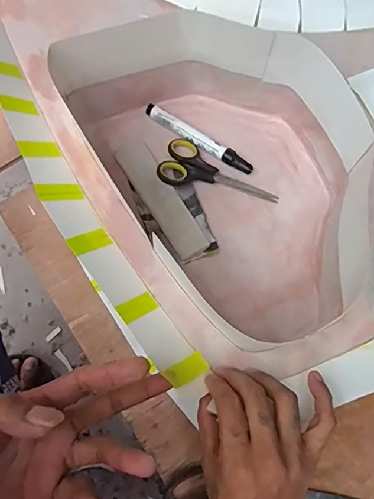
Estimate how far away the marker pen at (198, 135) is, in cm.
50.7
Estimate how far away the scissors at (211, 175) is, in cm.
49.4
